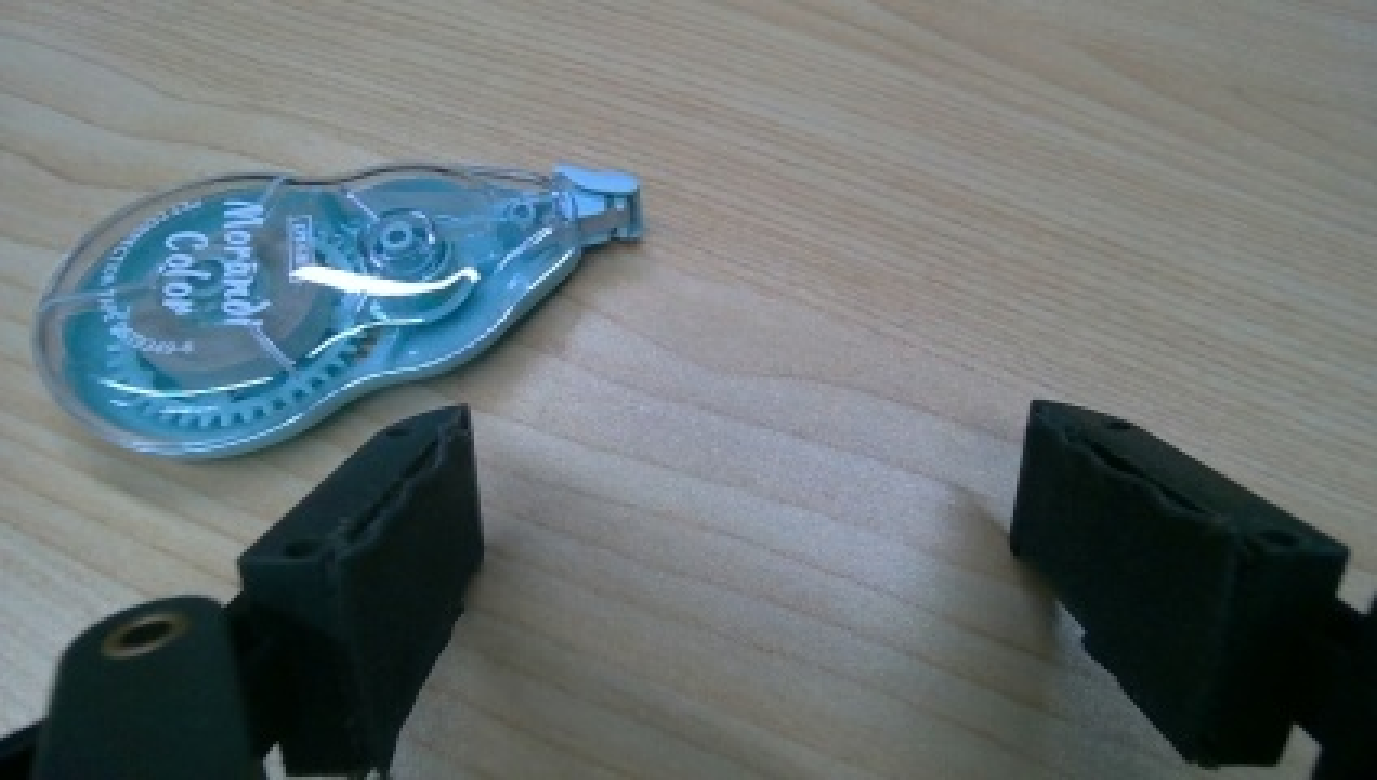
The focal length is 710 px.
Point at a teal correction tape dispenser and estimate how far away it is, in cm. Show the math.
Location: (300, 300)
Edge pixels: (45, 375), (633, 179)
Size in pixels = sqrt((633 - 45)**2 + (375 - 179)**2) = 620 px
Real size ~ 9.5 cm
Depth = focal length * real size / size in pixels = 710 * 9.5 / 620 = 10.9 cm
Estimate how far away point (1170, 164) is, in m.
0.14
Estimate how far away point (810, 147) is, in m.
0.14
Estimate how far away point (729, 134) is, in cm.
14.6
